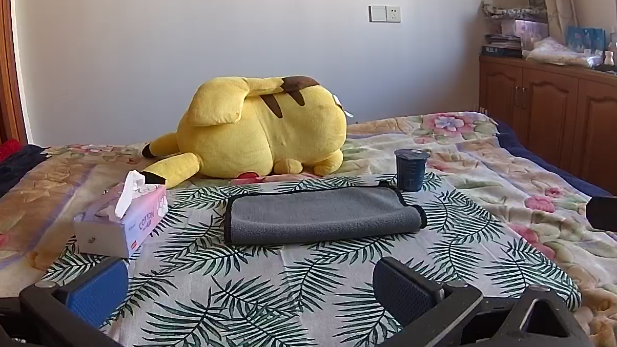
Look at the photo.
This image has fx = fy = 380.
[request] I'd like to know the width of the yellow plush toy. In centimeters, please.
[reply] 20.9 cm
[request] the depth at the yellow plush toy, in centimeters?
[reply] 80.9 cm
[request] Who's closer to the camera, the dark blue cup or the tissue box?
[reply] The tissue box
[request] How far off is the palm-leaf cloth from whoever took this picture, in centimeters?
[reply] 37.9 cm
